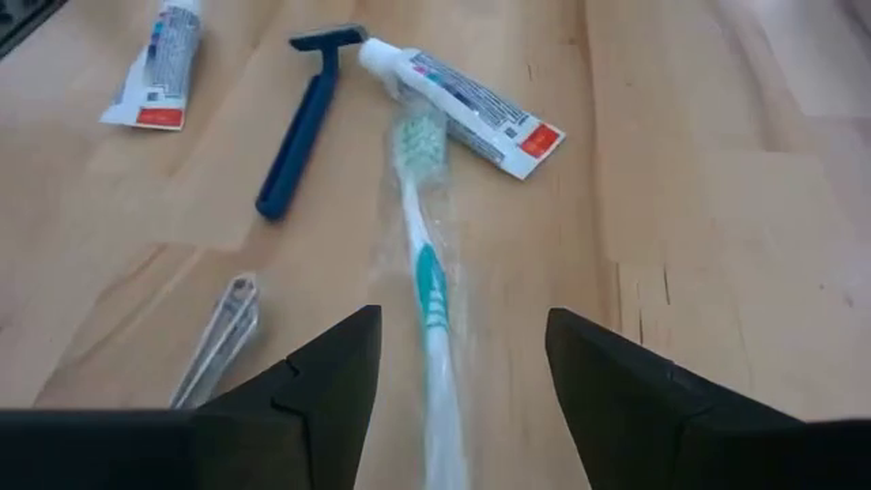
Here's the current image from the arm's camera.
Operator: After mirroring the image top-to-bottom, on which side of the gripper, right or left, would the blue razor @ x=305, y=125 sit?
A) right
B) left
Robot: B)
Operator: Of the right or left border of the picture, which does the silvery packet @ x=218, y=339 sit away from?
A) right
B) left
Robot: A)
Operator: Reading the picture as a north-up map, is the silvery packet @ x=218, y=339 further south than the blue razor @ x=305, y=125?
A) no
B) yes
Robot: B)
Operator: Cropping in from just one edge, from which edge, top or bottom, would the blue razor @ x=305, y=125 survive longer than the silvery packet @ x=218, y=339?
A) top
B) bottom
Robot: B)
